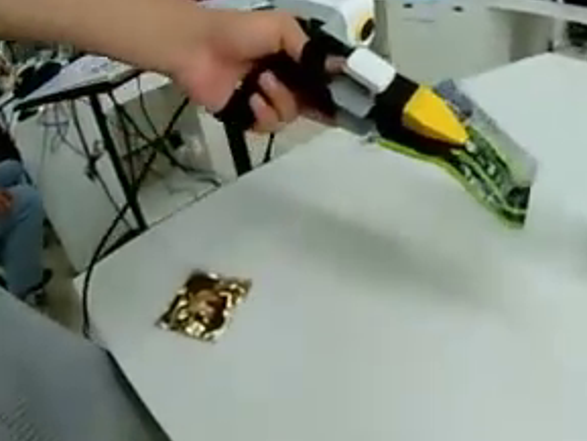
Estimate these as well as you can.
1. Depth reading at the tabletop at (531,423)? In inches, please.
7.6
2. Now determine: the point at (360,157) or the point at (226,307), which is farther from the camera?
point at (360,157)
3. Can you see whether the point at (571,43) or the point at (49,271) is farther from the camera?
point at (571,43)
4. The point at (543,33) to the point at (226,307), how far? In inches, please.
146.4
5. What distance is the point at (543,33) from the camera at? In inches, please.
115.1
